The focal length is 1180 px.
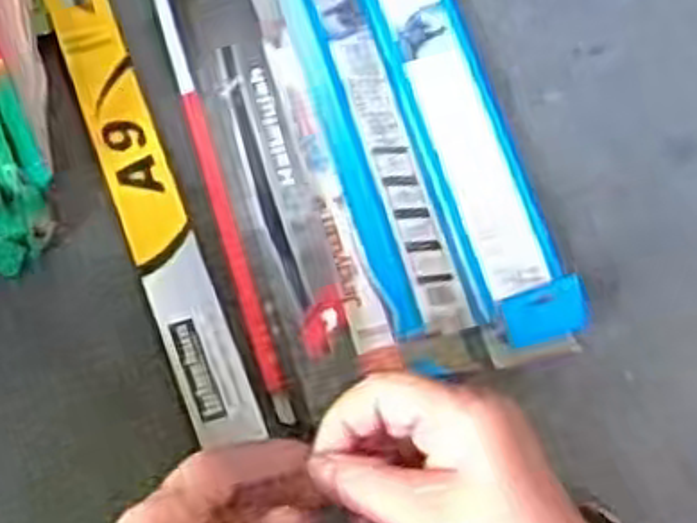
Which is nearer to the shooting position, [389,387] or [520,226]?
[389,387]

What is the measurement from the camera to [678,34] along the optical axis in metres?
1.072

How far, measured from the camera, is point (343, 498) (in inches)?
17.05

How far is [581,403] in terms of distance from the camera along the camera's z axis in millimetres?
974

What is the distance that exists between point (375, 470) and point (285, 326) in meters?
0.459

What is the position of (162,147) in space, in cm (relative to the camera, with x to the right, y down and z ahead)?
(-15.0, -9.2, 93.8)

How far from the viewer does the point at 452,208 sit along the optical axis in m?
0.958

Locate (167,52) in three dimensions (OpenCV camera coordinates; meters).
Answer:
(-0.148, -0.171, 0.959)

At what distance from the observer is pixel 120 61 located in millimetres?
940

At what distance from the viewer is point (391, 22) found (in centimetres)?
100.2

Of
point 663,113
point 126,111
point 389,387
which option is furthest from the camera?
point 663,113

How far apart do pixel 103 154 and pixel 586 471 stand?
0.457m

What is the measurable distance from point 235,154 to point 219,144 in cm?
1.7

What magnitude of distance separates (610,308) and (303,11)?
338 mm

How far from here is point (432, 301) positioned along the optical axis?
92.6 centimetres

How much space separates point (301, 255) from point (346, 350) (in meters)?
0.079

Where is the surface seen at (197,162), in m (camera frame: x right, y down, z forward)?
(-0.120, -0.079, 0.936)

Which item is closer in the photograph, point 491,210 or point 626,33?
point 491,210

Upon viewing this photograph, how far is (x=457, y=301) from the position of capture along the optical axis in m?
0.939

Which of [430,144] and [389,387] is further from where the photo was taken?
[430,144]

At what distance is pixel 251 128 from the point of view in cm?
92.5

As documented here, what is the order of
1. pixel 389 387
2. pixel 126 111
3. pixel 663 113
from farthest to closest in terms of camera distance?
pixel 663 113 > pixel 126 111 > pixel 389 387

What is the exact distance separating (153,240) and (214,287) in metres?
0.060
